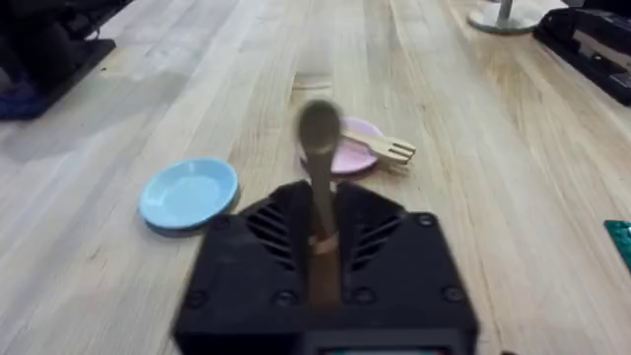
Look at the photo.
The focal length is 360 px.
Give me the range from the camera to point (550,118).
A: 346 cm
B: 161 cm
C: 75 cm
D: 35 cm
D: 35 cm
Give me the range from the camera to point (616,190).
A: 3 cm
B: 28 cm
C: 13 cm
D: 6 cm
B: 28 cm
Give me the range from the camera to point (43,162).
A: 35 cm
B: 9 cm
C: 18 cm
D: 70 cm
A: 35 cm
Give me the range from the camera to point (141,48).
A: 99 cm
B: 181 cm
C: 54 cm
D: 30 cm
C: 54 cm
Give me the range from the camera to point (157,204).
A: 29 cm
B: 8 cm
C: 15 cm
A: 29 cm
